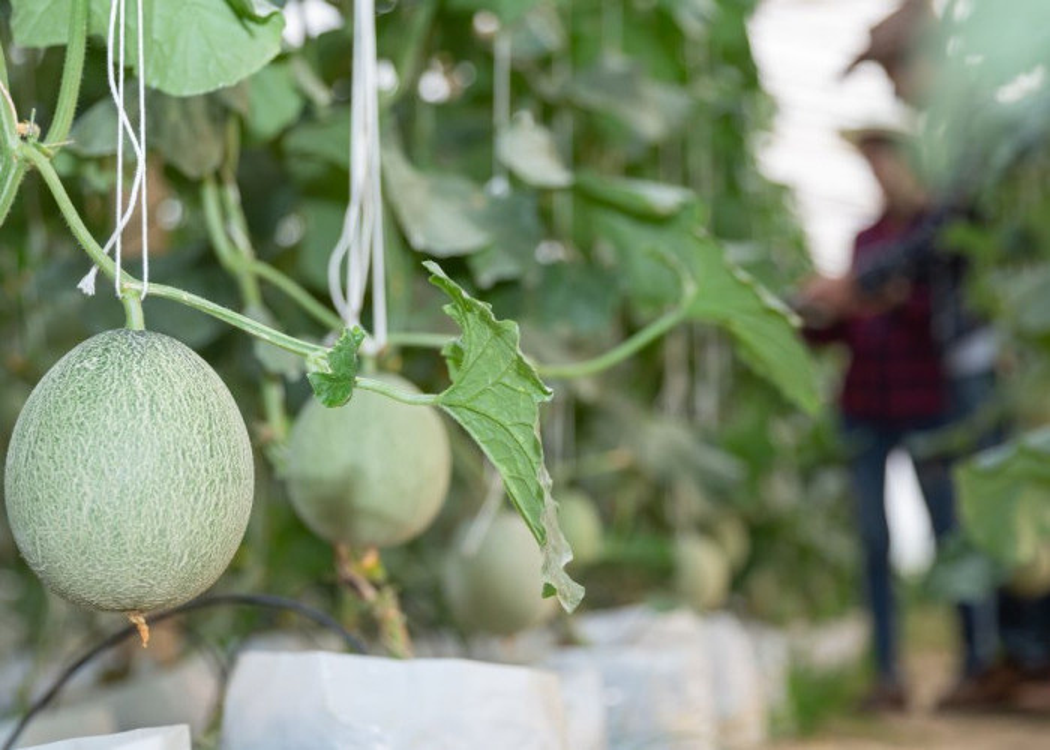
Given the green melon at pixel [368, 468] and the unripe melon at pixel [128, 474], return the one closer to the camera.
The unripe melon
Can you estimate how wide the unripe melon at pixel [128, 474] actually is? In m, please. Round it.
0.15m
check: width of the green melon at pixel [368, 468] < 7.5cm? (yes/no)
No
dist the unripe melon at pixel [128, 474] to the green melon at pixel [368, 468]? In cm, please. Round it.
41cm
